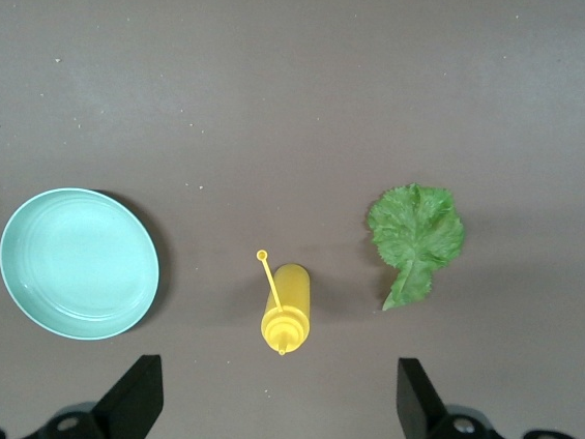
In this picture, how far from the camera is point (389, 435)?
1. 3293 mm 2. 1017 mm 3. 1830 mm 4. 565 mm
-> 4.
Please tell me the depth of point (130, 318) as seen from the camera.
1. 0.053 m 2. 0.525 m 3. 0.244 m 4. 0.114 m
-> 2.
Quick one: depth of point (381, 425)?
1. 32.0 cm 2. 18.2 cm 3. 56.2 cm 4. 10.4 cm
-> 3.
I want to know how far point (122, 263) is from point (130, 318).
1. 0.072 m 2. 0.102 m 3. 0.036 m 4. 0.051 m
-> 1.
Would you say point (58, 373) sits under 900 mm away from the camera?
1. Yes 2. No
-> 1.
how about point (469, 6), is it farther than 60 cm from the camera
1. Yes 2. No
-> 2.
